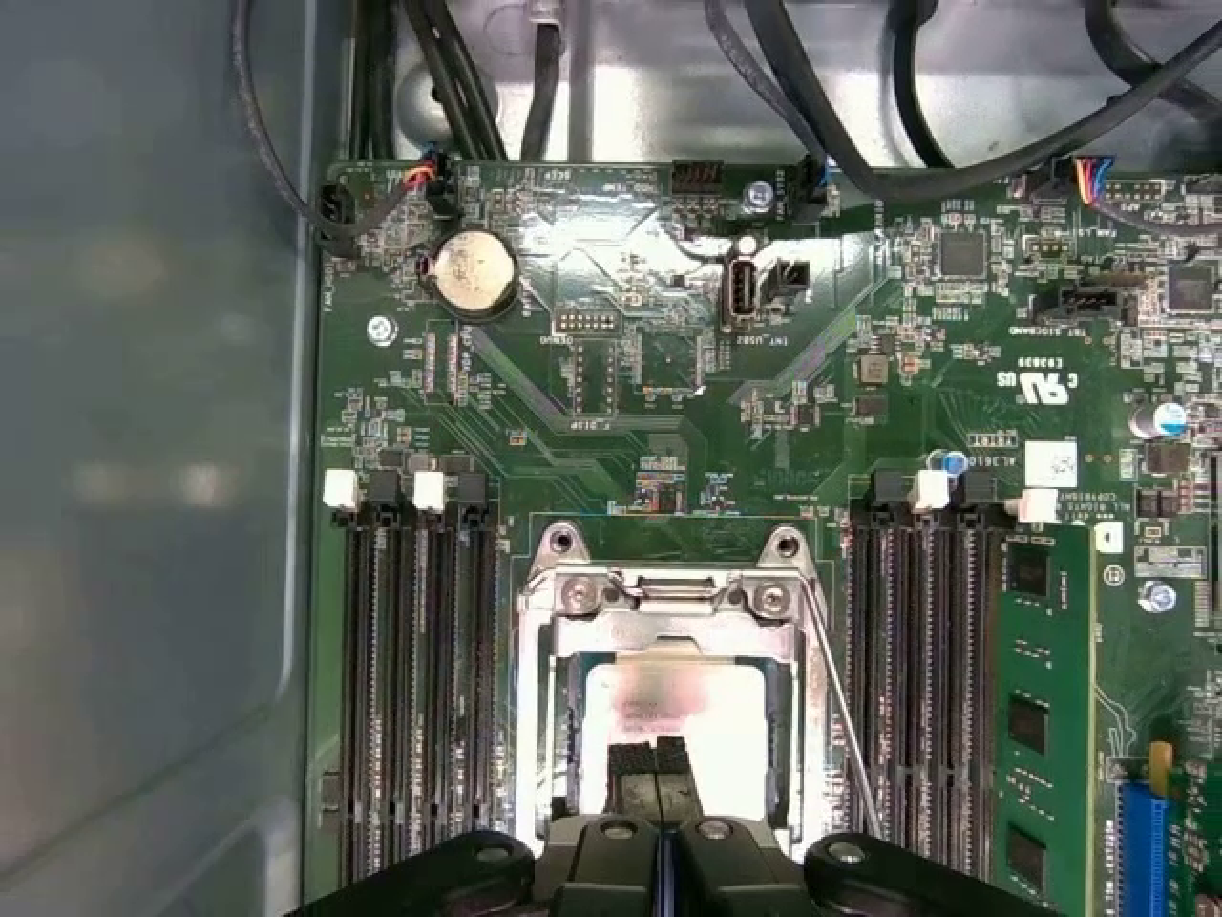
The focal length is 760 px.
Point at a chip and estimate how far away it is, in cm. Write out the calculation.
Position in the image: (1024, 715)
Edge pixels: (1027, 700), (1027, 747)
Size in the image = 747 - 700 = 47 px
Physical size: about 1.1 cm
Distance from the camera = focal length * physical size / size in the image = 760 * 1.1 / 47 = 17.8 cm
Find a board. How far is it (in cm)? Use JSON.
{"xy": [1007, 333], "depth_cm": 19.0}
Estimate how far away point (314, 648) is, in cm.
18.6
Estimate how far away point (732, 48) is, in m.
0.136
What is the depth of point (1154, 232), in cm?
18.9
